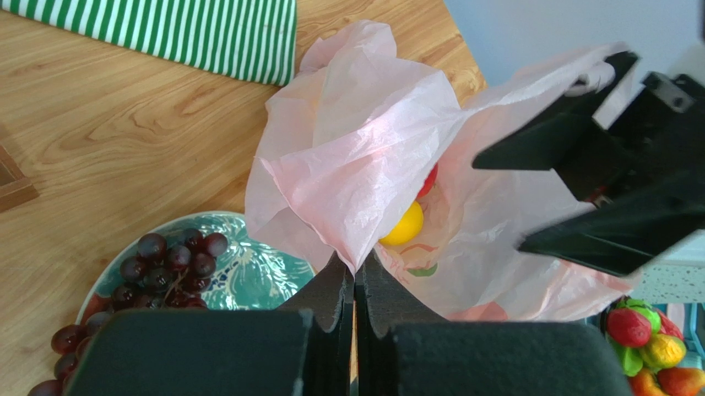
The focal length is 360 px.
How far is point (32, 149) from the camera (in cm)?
28.7
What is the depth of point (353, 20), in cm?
52.5
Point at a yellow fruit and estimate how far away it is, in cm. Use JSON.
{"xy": [662, 352], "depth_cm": 70.2}
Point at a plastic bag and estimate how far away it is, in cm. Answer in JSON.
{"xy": [368, 147], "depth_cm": 11.2}
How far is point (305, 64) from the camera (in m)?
0.43
